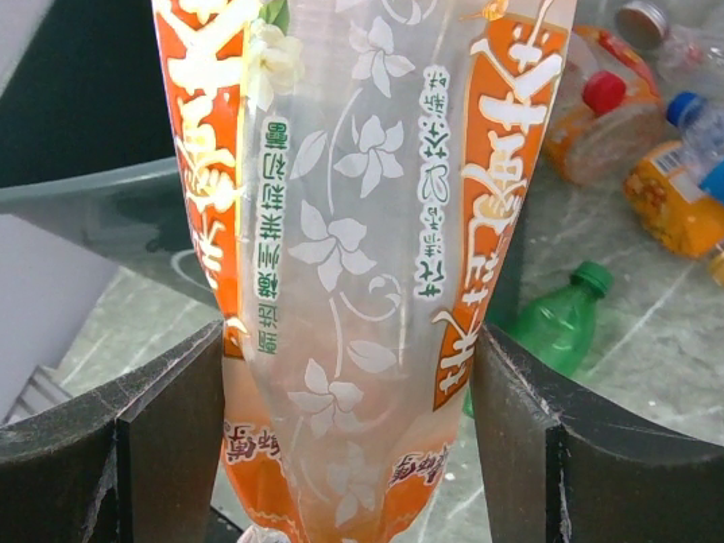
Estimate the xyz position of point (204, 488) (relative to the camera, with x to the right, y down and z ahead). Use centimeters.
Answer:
(-3.3, 4.5, 12.3)

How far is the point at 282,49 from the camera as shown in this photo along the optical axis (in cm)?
9.7

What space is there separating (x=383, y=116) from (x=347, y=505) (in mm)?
80

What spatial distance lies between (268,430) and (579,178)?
0.485 m

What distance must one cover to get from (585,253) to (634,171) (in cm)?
8.5

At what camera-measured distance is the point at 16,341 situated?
819mm

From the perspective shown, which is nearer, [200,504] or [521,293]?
[200,504]

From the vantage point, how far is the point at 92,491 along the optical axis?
0.246ft

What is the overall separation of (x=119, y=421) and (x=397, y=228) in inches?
2.17

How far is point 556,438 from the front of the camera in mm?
78

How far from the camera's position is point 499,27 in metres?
0.103

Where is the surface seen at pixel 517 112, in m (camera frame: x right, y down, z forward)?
(0.029, -0.030, 0.108)

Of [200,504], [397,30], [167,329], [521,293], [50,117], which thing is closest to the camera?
[397,30]

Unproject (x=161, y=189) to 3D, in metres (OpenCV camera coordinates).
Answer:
(-0.097, -0.040, 0.283)

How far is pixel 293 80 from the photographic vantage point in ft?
0.322

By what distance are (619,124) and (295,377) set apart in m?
0.461

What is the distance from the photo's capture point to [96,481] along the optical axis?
76mm

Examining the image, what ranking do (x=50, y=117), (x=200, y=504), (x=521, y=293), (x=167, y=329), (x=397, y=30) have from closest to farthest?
(x=397, y=30) → (x=200, y=504) → (x=50, y=117) → (x=521, y=293) → (x=167, y=329)

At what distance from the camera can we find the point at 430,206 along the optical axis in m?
0.108

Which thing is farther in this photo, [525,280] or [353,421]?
[525,280]

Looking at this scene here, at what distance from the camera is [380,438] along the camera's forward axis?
11.9cm

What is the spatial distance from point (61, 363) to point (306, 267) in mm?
835

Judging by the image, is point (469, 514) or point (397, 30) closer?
point (397, 30)
